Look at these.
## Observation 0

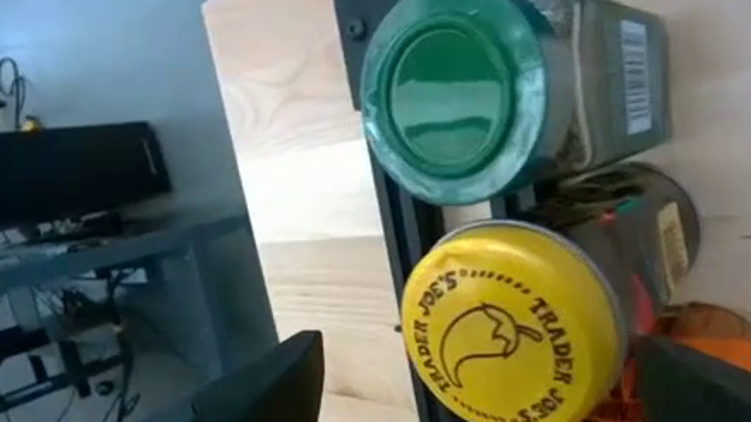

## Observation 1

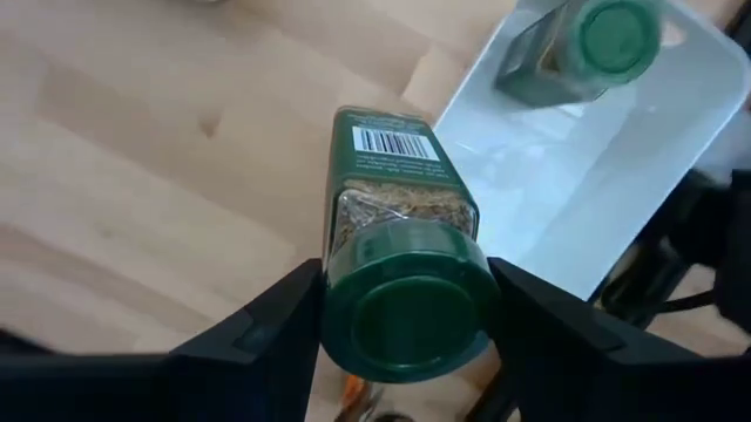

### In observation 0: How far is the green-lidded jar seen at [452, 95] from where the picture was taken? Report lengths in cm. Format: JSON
{"estimate_cm": 10.9}

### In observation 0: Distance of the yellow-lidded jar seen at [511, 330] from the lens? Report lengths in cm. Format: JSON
{"estimate_cm": 11.2}

